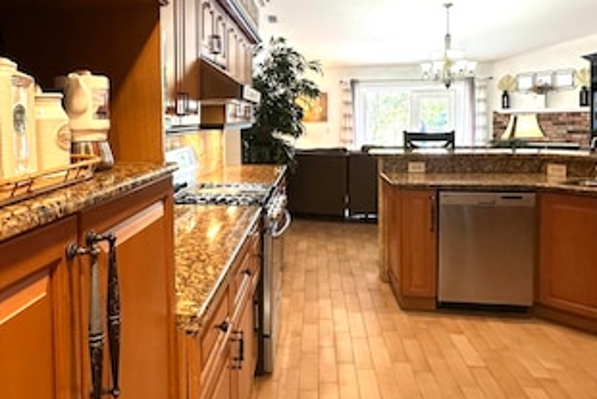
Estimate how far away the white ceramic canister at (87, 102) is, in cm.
102.7
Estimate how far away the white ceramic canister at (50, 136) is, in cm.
89.1
